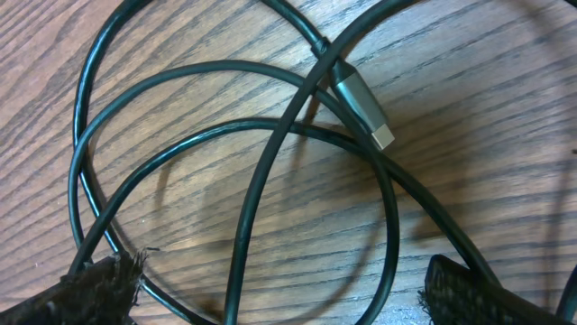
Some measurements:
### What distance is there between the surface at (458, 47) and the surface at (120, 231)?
173 millimeters

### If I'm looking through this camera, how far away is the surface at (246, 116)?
121 millimeters

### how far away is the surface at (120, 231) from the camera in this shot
154 millimeters

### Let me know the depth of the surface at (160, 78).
126 millimeters

